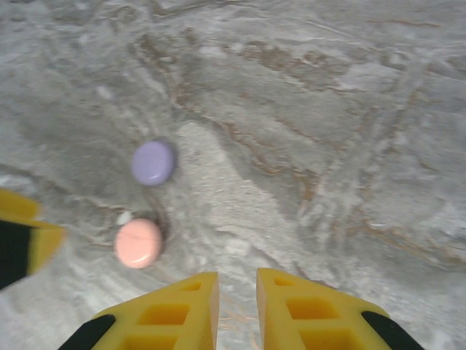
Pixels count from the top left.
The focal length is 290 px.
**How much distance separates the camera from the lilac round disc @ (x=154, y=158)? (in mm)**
301 millimeters

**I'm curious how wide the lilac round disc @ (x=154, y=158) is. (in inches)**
1.8 inches

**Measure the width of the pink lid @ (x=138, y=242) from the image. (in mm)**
48 millimeters

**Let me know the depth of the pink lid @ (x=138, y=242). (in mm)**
279 millimeters

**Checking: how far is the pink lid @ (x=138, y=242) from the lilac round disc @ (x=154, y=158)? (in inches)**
3.4 inches

